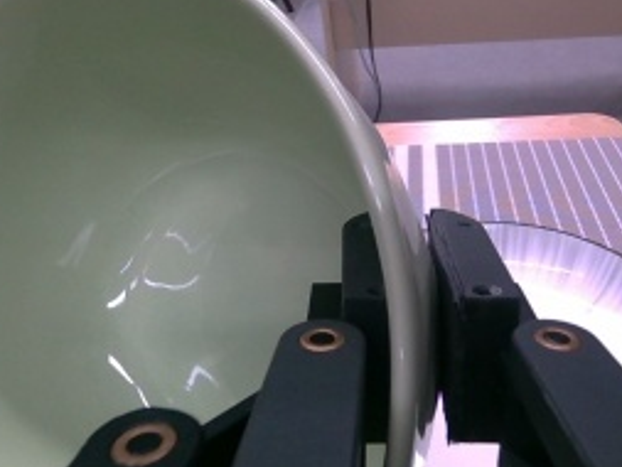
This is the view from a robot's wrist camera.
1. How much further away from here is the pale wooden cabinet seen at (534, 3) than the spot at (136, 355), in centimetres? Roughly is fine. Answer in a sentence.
The pale wooden cabinet seen at (534, 3) is farther from the camera than the spot at (136, 355) by 123 centimetres.
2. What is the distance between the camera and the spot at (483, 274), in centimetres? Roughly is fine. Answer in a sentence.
The range from the camera to the spot at (483, 274) is 8 centimetres.
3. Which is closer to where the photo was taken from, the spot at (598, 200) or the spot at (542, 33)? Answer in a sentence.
Between the spot at (598, 200) and the spot at (542, 33), the one closer to the camera is the spot at (598, 200).
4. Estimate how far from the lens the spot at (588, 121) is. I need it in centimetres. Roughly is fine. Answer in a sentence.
Relative to the camera, the spot at (588, 121) sits at a depth of 43 centimetres.
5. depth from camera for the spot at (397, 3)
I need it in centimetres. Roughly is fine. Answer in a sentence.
The z-distance from the camera to the spot at (397, 3) is 144 centimetres.
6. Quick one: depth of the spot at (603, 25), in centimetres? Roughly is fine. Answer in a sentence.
Relative to the camera, the spot at (603, 25) sits at a depth of 141 centimetres.
